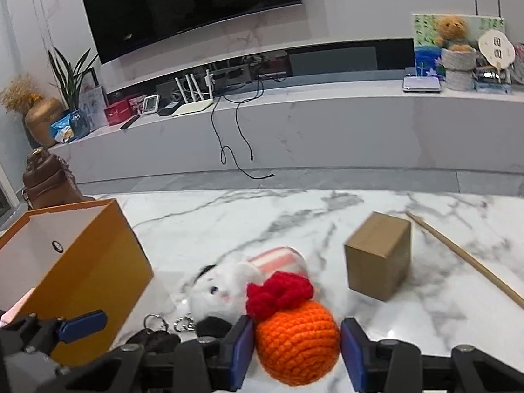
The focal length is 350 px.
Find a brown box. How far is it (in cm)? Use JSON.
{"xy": [378, 251], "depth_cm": 29.8}
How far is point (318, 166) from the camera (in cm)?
145.5
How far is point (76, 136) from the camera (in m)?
1.83
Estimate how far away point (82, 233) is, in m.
0.31
